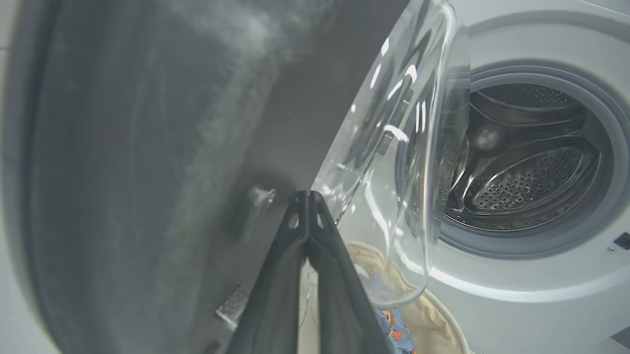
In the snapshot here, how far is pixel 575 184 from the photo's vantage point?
36.1 cm

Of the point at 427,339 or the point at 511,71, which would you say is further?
the point at 427,339

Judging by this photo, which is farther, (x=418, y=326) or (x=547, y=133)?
(x=418, y=326)

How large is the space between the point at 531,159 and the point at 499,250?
0.545 feet

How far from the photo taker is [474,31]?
1.122 feet

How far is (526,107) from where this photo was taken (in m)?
0.361

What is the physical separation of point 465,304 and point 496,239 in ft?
0.486

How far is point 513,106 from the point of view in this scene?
370mm

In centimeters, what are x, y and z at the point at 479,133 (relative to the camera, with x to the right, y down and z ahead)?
(29.1, -6.3, 42.0)

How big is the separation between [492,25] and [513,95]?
109mm

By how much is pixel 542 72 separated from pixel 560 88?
0.110 ft

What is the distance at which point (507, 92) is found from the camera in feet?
1.197

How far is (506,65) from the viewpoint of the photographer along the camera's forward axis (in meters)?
0.344

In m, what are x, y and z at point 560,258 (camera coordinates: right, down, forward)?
(0.404, 0.144, 0.376)

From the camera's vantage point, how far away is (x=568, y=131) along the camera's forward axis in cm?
34.5

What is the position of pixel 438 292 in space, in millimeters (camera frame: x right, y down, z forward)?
(261, 252, 496)

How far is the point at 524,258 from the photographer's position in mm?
410

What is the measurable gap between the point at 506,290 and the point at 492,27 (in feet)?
1.468

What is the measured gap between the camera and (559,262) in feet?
1.241

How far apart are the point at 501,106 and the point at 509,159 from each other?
9.5 cm
